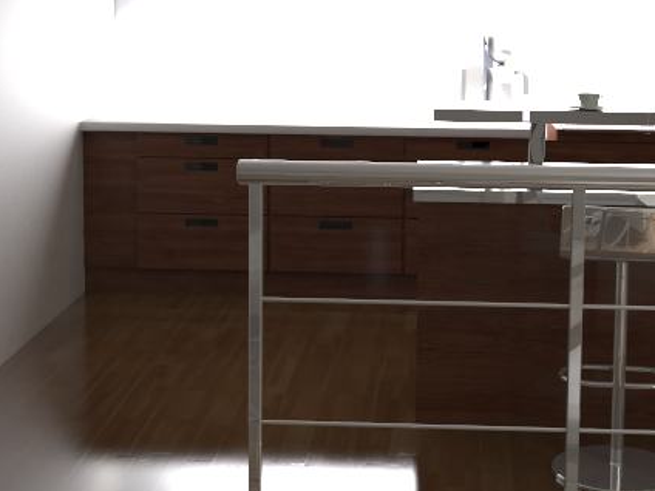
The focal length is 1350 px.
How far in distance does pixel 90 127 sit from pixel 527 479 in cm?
295

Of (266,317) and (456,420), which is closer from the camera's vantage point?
(456,420)

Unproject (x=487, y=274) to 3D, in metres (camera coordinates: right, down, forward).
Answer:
(0.53, 0.09, 4.46)

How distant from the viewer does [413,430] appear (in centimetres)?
451

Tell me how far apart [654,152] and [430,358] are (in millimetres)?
2019

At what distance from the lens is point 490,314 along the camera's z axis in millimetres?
4482

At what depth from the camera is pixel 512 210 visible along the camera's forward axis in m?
4.41

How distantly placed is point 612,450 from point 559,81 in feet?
9.44

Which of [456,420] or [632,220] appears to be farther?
[456,420]

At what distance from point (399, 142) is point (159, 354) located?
1.50 meters

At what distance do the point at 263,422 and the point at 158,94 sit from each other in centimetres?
374

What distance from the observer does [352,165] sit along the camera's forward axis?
10.3 feet

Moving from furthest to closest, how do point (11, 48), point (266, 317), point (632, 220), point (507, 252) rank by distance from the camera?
point (266, 317)
point (11, 48)
point (507, 252)
point (632, 220)

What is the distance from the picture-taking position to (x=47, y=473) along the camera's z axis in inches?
163

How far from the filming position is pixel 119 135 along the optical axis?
622 centimetres

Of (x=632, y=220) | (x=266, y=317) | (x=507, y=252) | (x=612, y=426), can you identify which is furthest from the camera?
(x=266, y=317)

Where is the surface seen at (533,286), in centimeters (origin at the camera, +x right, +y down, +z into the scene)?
(68, 13, 445)

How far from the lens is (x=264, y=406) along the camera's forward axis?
4.74 m

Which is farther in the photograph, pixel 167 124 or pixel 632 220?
pixel 167 124

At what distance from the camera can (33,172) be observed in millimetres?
5518

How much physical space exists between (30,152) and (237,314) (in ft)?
3.82

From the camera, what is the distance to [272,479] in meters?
4.09

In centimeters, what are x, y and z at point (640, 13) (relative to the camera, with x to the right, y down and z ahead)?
(153, -114, 649)
